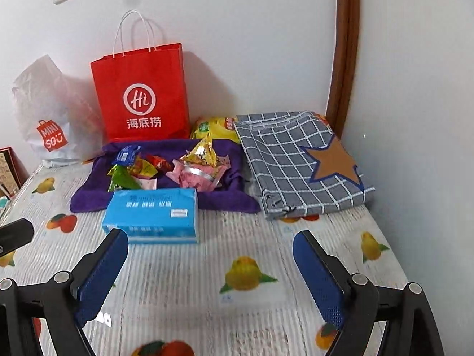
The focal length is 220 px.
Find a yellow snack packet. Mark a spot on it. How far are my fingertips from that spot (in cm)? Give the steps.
Where the fingertips would meet: at (212, 232), depth ≈ 12.9 cm
Yellow snack packet: at (203, 154), depth ≈ 44.0 cm
Forward = object depth - fingertip depth = 44.0 - 12.9 = 31.1 cm
Right of the fingertips ≈ -1.6 cm
Down from the fingertips ≈ -6.9 cm
Distance = √(forward² + right² + down²) = √(31.1² + (-1.6)² + (-6.9)²) = 31.9 cm
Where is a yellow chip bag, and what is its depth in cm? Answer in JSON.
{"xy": [221, 127], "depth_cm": 59.8}
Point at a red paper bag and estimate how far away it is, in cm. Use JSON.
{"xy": [141, 89], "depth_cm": 49.1}
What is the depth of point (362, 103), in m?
0.511
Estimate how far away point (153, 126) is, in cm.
55.2
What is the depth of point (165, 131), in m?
0.560
